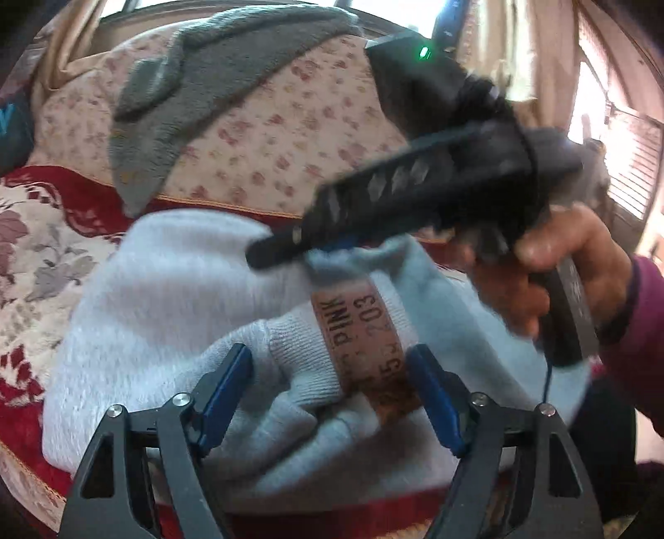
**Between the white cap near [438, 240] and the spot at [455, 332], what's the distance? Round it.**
I don't see a white cap.

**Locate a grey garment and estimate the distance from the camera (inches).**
[199, 104], 14 in

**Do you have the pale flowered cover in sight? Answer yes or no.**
Yes

